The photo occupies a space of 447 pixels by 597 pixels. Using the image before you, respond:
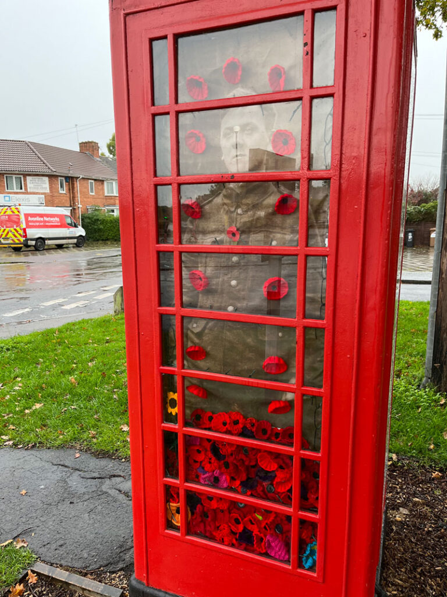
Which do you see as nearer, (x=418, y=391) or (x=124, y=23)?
(x=124, y=23)

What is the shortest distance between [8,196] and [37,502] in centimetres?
3089

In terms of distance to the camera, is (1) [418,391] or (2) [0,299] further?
(2) [0,299]

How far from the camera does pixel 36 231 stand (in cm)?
2562

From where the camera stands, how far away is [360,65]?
1429mm

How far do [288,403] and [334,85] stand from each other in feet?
3.97

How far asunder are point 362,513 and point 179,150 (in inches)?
63.8

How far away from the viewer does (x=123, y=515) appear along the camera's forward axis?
119 inches

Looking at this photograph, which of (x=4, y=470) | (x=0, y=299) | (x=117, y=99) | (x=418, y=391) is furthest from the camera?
(x=0, y=299)

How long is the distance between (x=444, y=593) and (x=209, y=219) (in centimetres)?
230

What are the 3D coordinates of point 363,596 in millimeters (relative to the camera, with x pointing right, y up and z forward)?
(566, -1203, 1750)

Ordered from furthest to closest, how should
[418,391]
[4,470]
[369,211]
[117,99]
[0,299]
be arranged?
1. [0,299]
2. [418,391]
3. [4,470]
4. [117,99]
5. [369,211]

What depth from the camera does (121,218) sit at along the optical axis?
188 centimetres

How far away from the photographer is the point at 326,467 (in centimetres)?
172

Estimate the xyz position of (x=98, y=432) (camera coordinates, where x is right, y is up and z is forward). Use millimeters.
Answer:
(-1184, -1266, 4086)

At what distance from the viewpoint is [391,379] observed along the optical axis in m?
2.18

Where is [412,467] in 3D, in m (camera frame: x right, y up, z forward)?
(1.49, -1.33, 3.41)

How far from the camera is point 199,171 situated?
1.75 metres

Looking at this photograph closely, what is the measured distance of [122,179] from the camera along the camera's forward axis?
187 cm

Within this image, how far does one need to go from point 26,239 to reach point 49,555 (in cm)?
2563

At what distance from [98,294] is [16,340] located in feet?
16.3

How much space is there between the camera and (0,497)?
3.28 m

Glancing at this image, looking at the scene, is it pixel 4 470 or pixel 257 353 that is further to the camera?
pixel 4 470
